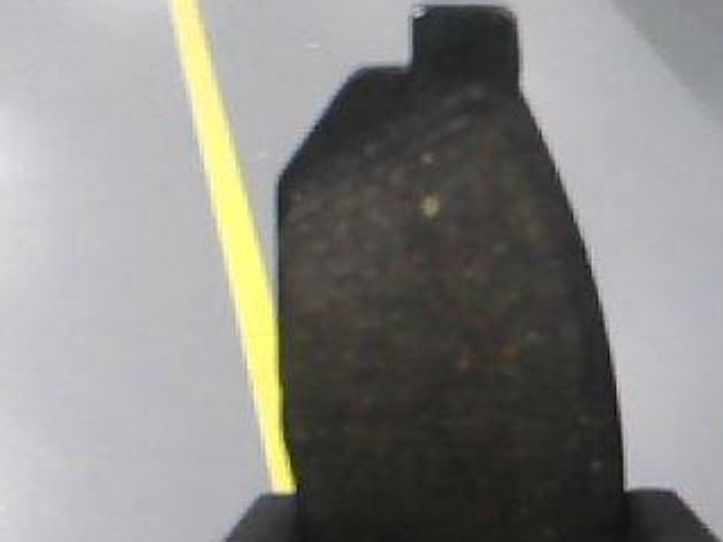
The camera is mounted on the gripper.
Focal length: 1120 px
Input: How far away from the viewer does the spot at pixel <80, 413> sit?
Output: 1.54 m
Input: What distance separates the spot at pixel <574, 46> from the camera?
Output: 2.47 m
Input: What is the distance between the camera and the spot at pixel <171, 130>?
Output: 2.13 m
